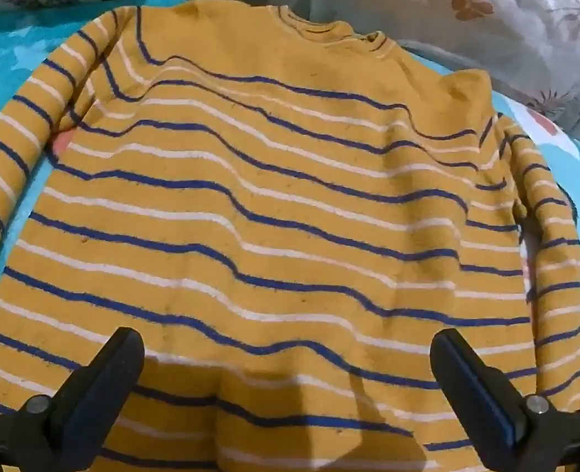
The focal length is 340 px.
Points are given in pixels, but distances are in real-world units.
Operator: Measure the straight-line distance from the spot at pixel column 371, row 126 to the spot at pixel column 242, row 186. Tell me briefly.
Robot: 0.121 meters or so.
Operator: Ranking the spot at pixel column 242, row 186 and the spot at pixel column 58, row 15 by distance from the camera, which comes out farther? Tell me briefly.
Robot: I'd go with the spot at pixel column 58, row 15.
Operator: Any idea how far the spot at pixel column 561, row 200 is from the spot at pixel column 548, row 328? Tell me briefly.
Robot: I get 0.119 meters.
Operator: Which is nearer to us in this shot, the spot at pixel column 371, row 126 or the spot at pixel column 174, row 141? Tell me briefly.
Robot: That would be the spot at pixel column 174, row 141.
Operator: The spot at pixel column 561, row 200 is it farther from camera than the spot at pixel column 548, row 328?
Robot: yes
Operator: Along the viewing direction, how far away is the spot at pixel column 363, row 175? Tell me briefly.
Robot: About 0.240 meters from the camera.
